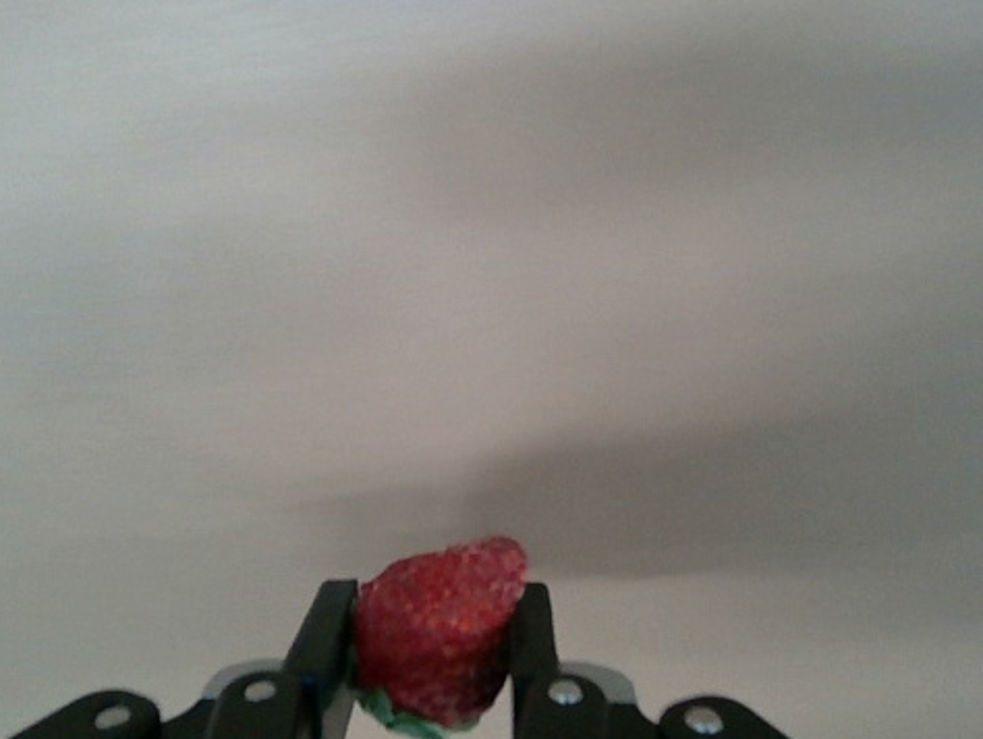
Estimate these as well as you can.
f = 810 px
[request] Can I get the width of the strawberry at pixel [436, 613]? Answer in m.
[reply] My estimate is 0.027 m.
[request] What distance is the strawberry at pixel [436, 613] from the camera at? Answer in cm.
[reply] Roughly 13.6 cm.
